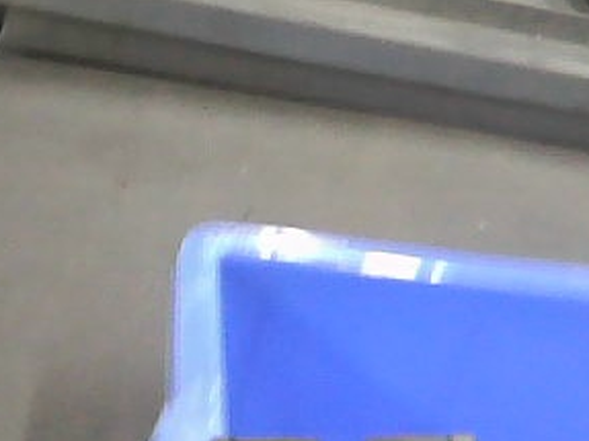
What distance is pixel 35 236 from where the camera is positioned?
70.5cm

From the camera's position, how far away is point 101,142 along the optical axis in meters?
0.82

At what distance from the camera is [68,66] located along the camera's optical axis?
92.2 centimetres

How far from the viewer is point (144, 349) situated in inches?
24.79

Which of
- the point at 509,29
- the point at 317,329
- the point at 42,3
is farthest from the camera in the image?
the point at 509,29

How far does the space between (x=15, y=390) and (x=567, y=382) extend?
0.31 m

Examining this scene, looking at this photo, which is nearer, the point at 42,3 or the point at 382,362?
the point at 382,362

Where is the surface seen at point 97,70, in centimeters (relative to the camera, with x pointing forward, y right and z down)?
(92.4, -17.8, -13.6)

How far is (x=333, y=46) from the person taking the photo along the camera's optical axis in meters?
0.90

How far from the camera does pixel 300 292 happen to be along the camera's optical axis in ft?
1.45

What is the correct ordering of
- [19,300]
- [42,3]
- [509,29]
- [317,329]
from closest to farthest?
[317,329], [19,300], [42,3], [509,29]

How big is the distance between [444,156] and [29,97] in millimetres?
366

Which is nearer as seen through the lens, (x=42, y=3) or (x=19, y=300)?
(x=19, y=300)

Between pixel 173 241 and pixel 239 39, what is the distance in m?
0.25

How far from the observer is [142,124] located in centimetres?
86.1

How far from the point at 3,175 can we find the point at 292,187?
0.22 metres

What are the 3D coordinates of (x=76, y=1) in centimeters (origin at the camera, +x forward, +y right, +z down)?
(87.5, -18.6, -18.8)

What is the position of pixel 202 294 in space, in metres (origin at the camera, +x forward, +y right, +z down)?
(0.402, -0.036, 0.029)

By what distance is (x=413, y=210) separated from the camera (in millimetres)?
828

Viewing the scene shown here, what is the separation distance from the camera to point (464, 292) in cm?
44.5

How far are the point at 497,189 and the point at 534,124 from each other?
12.0 centimetres

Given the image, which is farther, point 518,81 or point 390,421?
point 518,81

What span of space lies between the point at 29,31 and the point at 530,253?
1.553 feet
